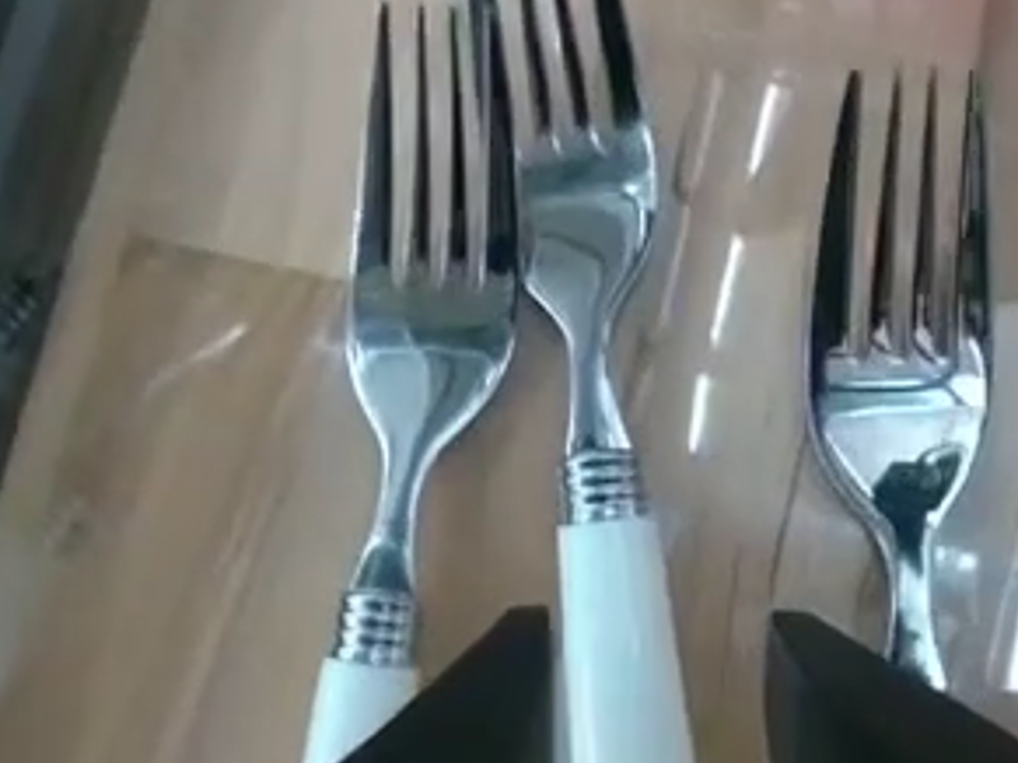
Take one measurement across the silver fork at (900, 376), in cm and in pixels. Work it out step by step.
Physical size: about 2.4 cm
Endpoints: (810, 370), (988, 383)
Size in the image = sqrt((988 - 810)^2 + (383 - 370)^2) = 178 px
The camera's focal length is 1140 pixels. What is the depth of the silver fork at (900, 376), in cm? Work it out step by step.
Distance from the camera = focal length * physical size / size in the image = 1140 * 2.4 / 178 = 15.4 cm
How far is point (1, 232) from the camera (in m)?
0.166
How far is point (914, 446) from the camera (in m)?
0.151
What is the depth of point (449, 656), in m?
0.155
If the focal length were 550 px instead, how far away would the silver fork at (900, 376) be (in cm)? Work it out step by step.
Distance from the camera = focal length * physical size / size in the image = 550 * 2.4 / 178 = 7.4 cm
